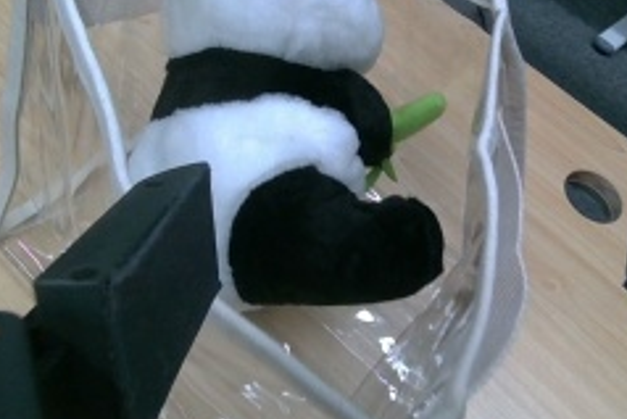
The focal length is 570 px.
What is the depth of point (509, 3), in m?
1.772
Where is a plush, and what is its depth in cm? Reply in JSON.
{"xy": [270, 109], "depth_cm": 22.5}
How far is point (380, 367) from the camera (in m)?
0.322
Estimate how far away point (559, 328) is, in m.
0.371
